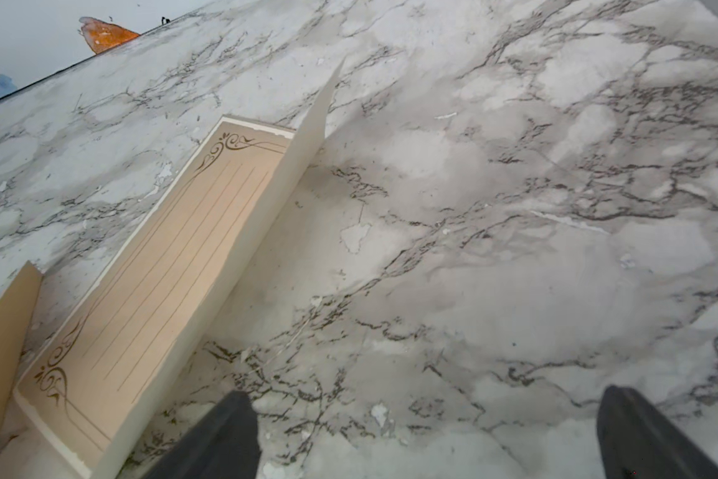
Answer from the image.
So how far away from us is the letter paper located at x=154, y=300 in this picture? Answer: 22.9 centimetres
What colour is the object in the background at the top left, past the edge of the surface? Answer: Mostly orange
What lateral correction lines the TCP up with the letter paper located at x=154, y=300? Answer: Left 14.7 centimetres
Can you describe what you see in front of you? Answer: I see a marble-patterned surface with grey and dark veins. On the left lies a folded card with a lined panel and scroll decorations in its corners, and part of another flat item shows at the left edge. Something orange is in the background at the top left.
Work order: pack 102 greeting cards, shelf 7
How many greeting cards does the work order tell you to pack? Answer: 102 greeting cards
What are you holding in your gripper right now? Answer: I'm not holding anything.
